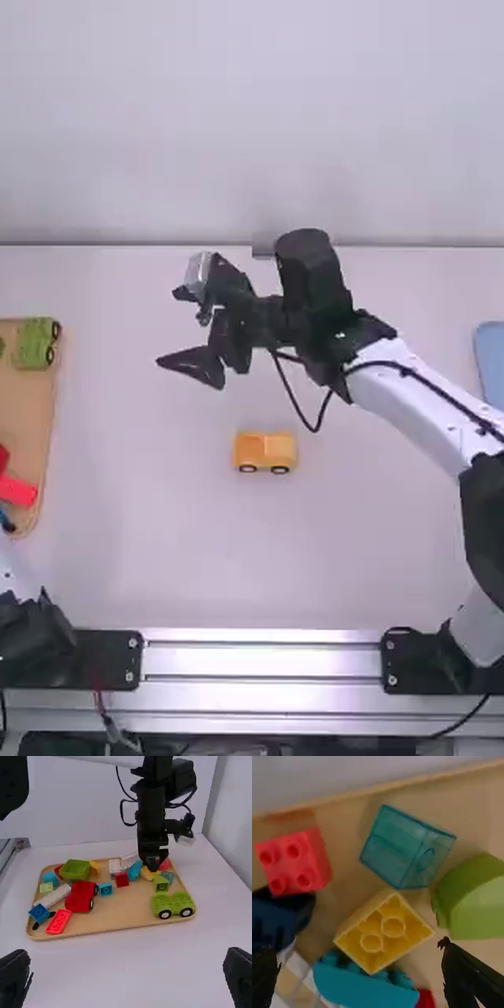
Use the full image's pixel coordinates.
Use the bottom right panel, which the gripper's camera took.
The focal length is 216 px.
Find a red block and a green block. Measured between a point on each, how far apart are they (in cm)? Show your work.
Red block: at (294, 861), depth: about 11.9 cm
Green block: at (481, 898), depth: about 10.0 cm
Gap in the image plane: about 9.4 cm
Depth gap = 11.9 - 10.0 = 1.9 cm
Straight-line distance = sqrt(gap in the image plane^2 + depth gap^2) = sqrt(9.4^2 + 1.9^2) = 9.6 cm
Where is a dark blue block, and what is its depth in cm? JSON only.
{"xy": [268, 919], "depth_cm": 12.0}
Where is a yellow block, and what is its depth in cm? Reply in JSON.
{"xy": [384, 931], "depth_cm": 11.8}
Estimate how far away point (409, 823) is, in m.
0.105
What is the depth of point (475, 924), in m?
0.105
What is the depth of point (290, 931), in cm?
11.9
